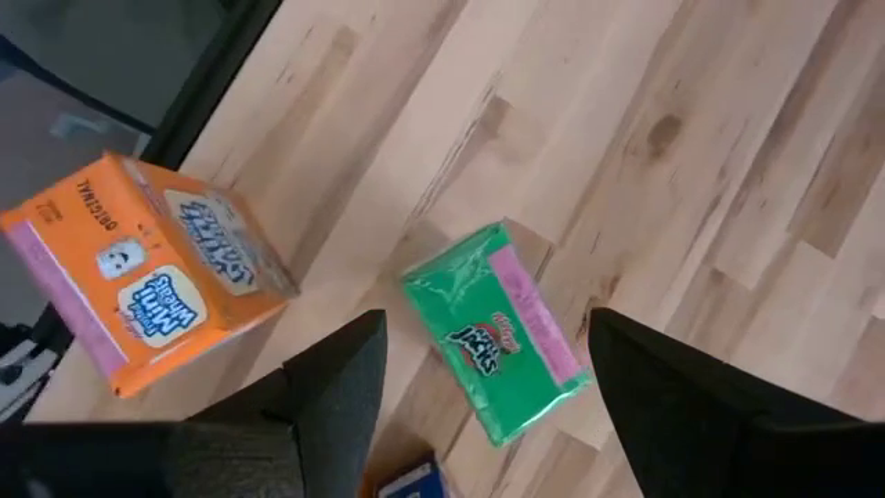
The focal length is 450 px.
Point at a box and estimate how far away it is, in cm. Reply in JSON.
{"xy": [140, 242], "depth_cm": 14.5}
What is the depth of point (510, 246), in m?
0.17
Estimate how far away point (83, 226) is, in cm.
14.1
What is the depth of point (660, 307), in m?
0.30
